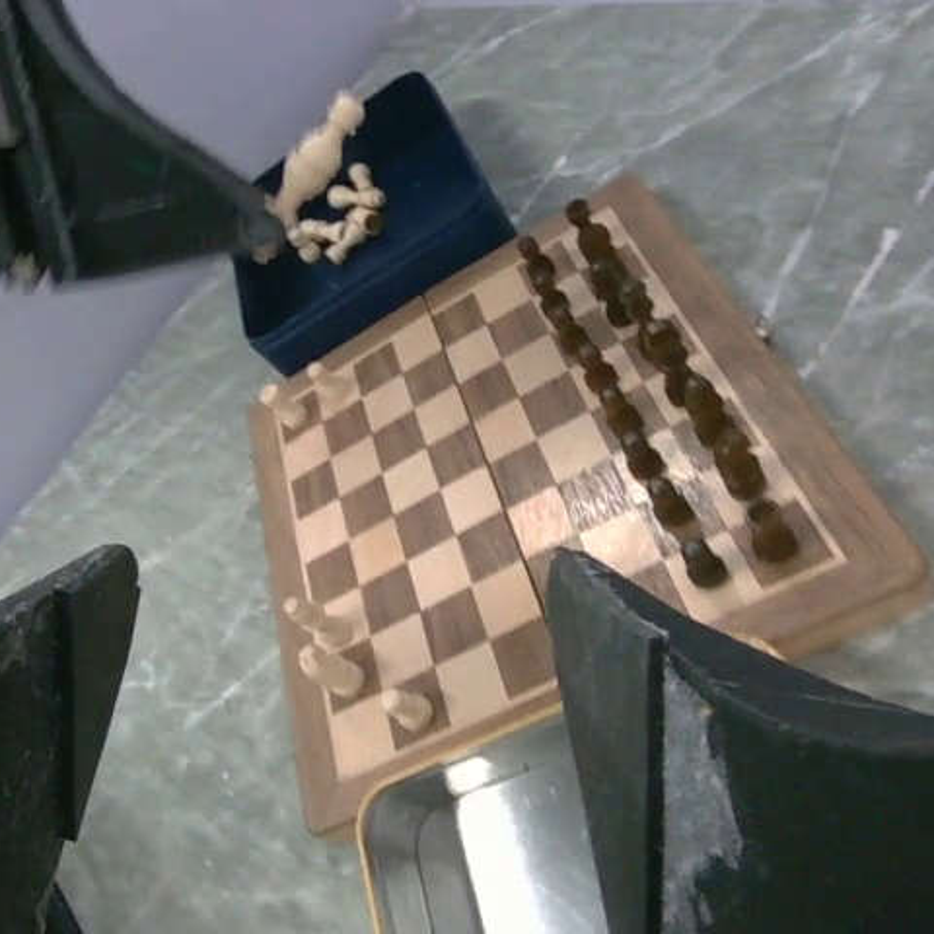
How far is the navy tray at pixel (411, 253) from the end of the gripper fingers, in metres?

Distance is 0.396 metres.

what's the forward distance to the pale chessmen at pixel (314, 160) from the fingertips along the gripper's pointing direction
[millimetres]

It's 217 millimetres.

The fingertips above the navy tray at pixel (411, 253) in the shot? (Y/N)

N.

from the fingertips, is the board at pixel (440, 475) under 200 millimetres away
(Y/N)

N

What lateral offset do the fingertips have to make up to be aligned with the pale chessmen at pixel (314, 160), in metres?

About 0.018 metres to the left, I think.

